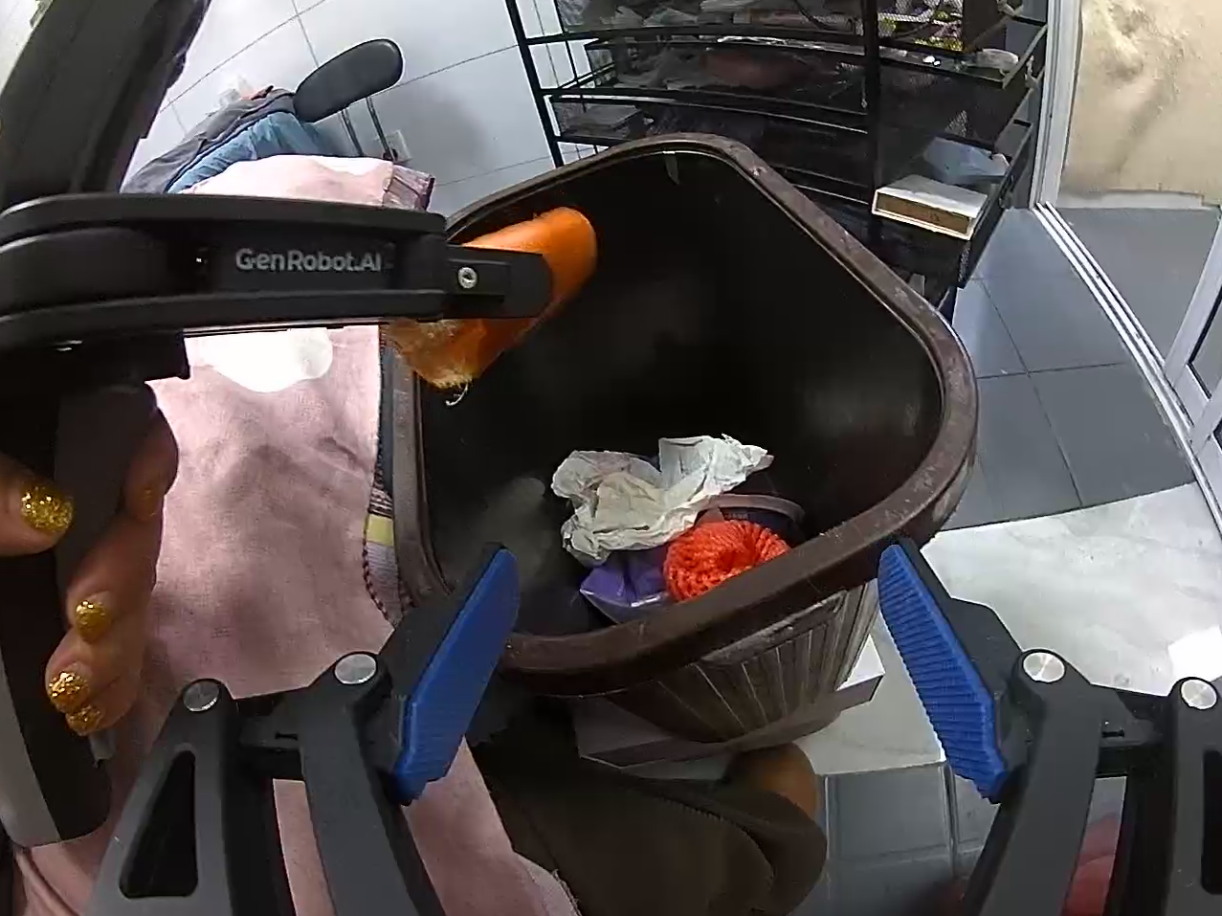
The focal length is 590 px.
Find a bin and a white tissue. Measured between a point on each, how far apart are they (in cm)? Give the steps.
Bin: at (727, 310), depth ≈ 40.4 cm
White tissue: at (632, 505), depth ≈ 41.3 cm
Difference in the image plane ≈ 15.3 cm
Depth difference = 41.3 − 40.4 = 0.9 cm
Straight-line distance = √(difference in the image plane² + depth difference²) = √(15.3² + 0.9²) = 15.3 cm
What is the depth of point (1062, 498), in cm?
80.0
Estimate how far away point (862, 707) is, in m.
0.67
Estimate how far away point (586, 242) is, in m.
0.17
